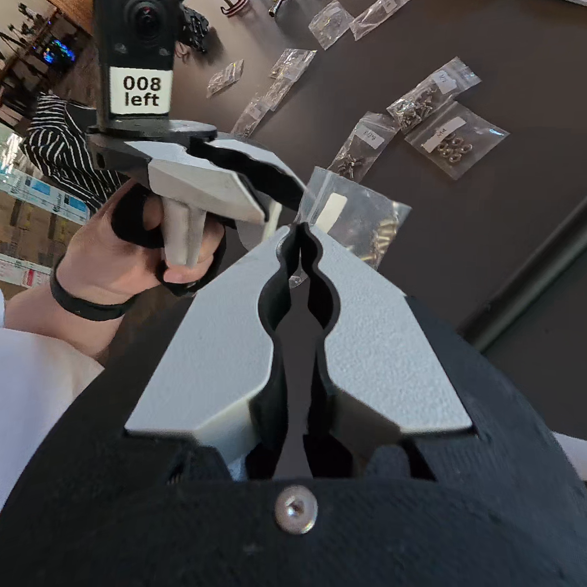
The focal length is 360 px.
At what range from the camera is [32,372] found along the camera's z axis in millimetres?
303

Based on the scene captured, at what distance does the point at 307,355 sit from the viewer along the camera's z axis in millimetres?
253

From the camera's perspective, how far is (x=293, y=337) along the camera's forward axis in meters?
0.265

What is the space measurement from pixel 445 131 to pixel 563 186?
0.279 feet

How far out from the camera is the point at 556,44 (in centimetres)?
21.0

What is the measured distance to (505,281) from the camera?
0.181 meters

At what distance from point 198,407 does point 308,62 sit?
0.399 meters

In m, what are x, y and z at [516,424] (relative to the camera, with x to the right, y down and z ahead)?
(0.040, 0.023, 0.067)

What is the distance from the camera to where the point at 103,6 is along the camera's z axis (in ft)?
0.601

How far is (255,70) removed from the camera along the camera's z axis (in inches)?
16.98

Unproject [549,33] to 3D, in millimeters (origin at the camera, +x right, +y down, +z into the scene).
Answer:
(167, -170, 215)

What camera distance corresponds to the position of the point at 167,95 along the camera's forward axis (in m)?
0.237

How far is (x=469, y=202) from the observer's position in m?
0.215

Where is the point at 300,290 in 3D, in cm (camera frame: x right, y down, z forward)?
(0.6, -0.4, 27.4)

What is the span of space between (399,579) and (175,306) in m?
0.071
